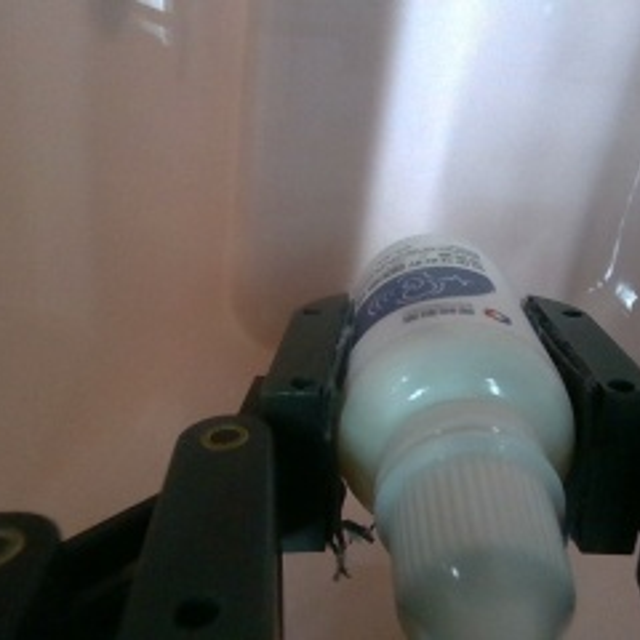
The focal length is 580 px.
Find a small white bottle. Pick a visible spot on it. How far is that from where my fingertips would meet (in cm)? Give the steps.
Where the fingertips would meet: pixel (423, 353), depth ≈ 11.2 cm
Small white bottle: pixel (454, 420), depth ≈ 6.9 cm
Ahead = object depth - fingertip depth = 6.9 - 11.2 = -4.3 cm
Right of the fingertips ≈ 0.0 cm
Down from the fingertips ≈ 0.5 cm
Total distance = sqrt(ahead^2 + right^2 + down^2) = sqrt((-4.3)^2 + 0.0^2 + 0.5^2) = 4.3 cm
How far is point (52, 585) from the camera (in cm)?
5.6
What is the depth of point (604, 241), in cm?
15.9
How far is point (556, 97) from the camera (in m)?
0.146
